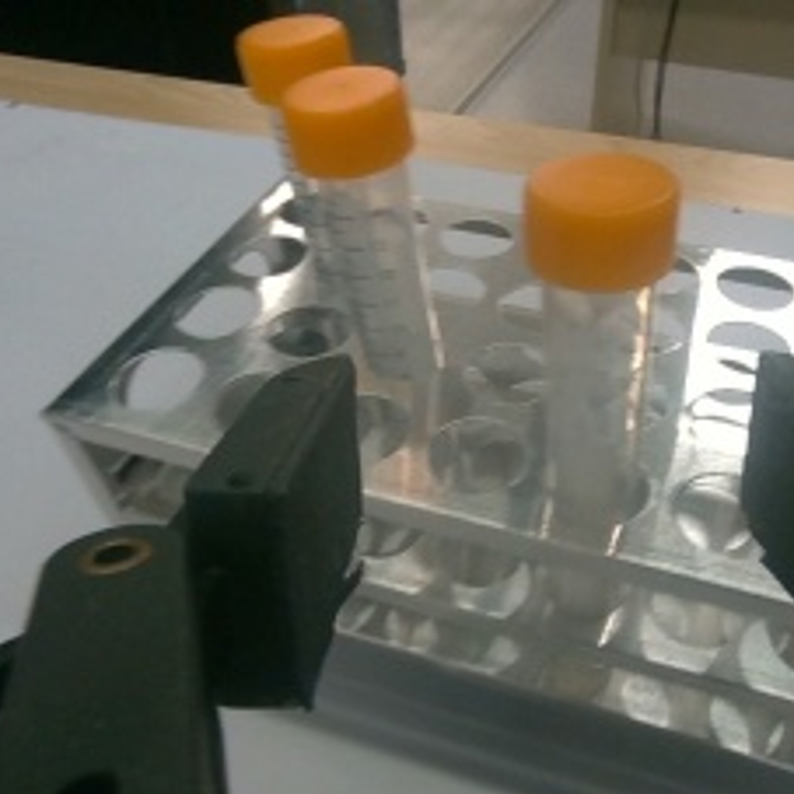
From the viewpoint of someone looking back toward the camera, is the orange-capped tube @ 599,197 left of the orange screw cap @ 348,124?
yes
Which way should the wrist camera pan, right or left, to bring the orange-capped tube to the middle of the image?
right
